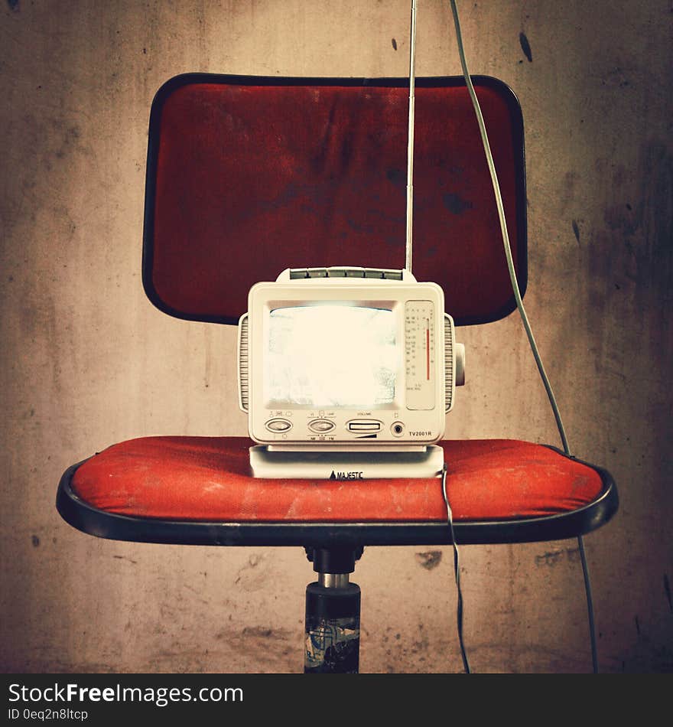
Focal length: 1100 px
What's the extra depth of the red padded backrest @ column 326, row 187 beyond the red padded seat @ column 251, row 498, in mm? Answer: 384 mm
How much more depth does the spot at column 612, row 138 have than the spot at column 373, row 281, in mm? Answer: 531 mm
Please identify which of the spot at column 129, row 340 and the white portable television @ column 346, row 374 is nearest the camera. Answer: the white portable television @ column 346, row 374
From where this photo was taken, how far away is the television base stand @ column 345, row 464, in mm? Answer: 829 mm
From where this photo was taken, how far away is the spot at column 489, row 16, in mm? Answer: 1378 mm
